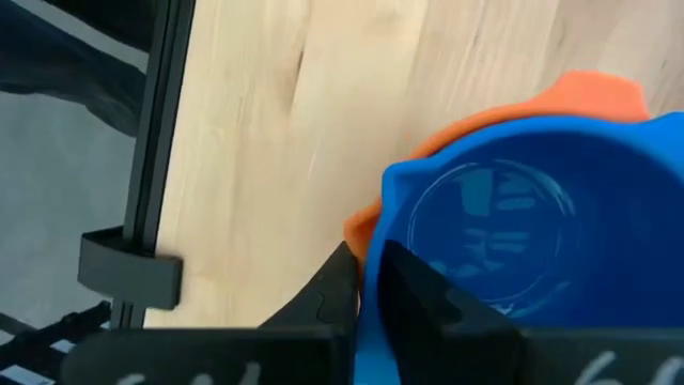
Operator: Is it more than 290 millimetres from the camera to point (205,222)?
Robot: nope
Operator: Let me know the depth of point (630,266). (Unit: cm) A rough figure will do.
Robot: 10
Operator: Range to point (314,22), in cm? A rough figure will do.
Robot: 14
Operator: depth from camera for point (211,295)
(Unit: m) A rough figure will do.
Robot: 0.17
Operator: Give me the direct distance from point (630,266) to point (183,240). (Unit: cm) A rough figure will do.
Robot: 18
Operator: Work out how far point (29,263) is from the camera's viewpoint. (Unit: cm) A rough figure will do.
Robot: 114
